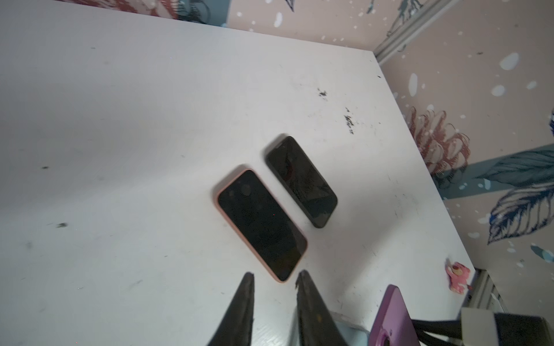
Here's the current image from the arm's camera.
Operator: Horizontally, relative to the coral-cased phone near (x=260, y=224), is the phone case near (x=351, y=329) left or right in the picture?
Robot: Right
Operator: The direction from the phone case near (x=351, y=329) to the coral-cased phone near (x=260, y=224) in the image: down or up?
Robot: Up
Operator: Is the claw right of the black phone near (x=300, y=181)? Yes or no?
Robot: No
Operator: Compared to the black phone near (x=300, y=181), is the phone case near (x=351, y=329) down or up on screen?
Robot: Down
Operator: Moving forward 83 mm, would the gripper's fingertips go farther than the coral-cased phone near (x=260, y=224)? Yes or no?
Robot: No
Operator: Does the gripper overshoot the black phone near (x=300, y=181) with its fingertips when it advances 100 mm in its pointing direction? Yes or no?
Robot: No
